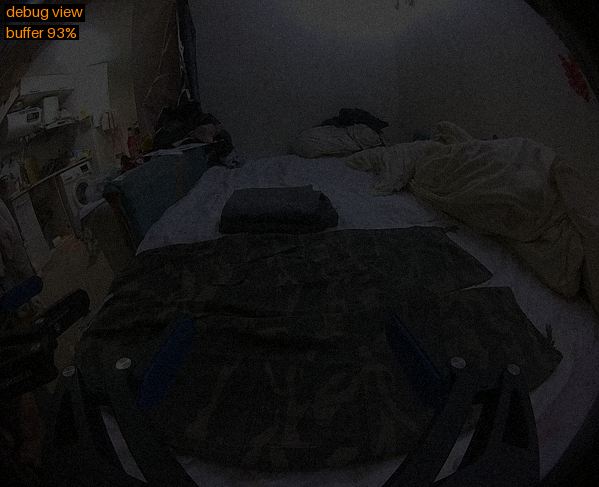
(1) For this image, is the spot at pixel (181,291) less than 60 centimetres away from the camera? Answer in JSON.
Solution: {"answer": true}
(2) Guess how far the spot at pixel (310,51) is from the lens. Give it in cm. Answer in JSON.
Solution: {"answer_cm": 125.8}
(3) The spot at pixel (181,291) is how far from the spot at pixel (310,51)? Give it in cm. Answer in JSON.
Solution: {"answer_cm": 182.4}
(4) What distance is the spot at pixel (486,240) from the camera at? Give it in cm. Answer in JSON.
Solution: {"answer_cm": 50.6}
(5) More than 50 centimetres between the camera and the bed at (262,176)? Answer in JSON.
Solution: {"answer": true}
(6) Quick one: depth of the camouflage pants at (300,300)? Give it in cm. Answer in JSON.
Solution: {"answer_cm": 40.5}
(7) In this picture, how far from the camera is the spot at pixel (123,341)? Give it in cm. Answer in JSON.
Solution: {"answer_cm": 29.4}
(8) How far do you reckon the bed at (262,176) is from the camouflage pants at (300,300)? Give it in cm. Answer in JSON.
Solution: {"answer_cm": 86.6}
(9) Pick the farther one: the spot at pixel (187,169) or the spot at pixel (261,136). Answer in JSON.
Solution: {"answer": "spot at pixel (261,136)"}
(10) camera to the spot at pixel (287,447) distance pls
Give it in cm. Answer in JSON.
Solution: {"answer_cm": 18.9}
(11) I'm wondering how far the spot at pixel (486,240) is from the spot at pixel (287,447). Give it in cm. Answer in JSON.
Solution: {"answer_cm": 71.0}
